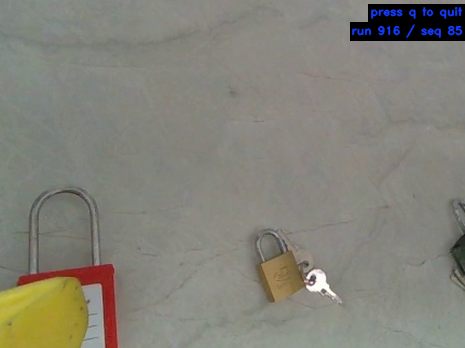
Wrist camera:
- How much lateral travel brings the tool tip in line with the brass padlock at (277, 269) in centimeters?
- 1.1cm to the left
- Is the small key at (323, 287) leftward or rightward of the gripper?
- right
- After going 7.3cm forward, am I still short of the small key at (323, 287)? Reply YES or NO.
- YES
